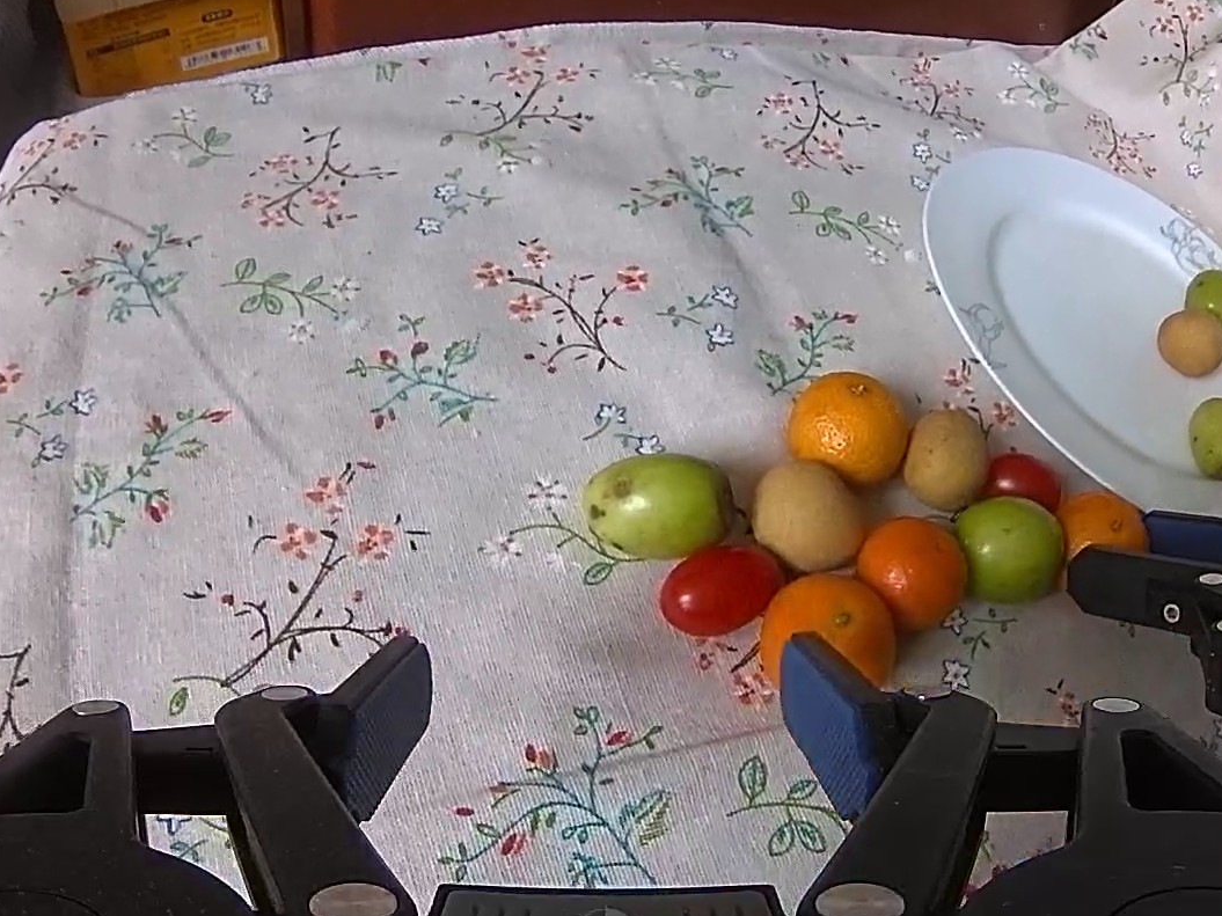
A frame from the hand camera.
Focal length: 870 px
> If the robot grabbed the orange at (912, 562) when it meant to grab the tomato at (719, 587), did it err to the right or left?
Right.
> To shift a zoomed-in viewing window from the orange at (912, 562) over to the tomato at (719, 587), would the window move left or right?
Left.
